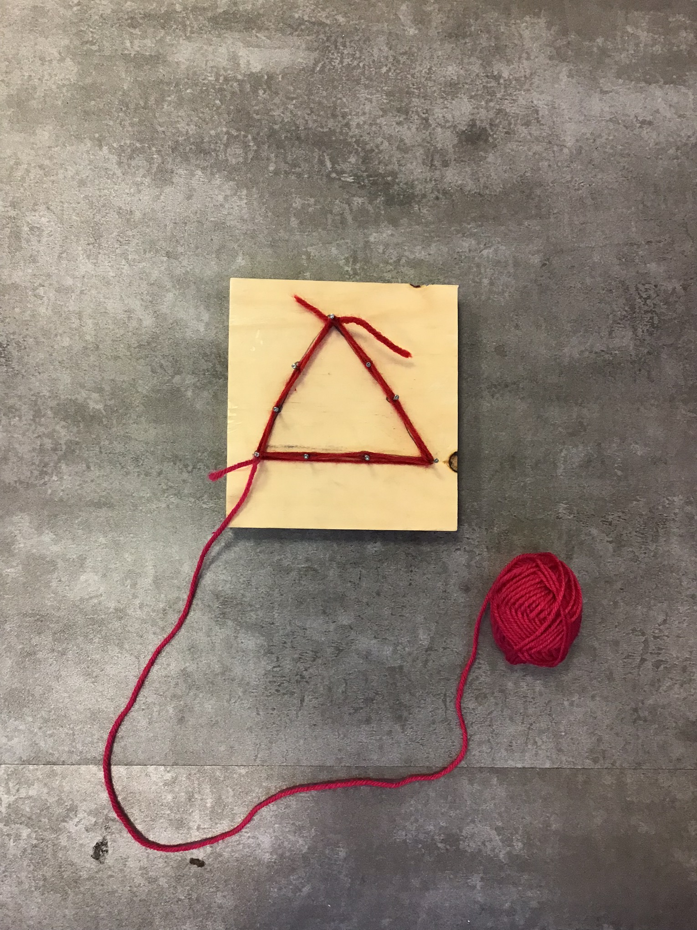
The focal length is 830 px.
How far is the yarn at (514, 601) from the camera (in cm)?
45.7
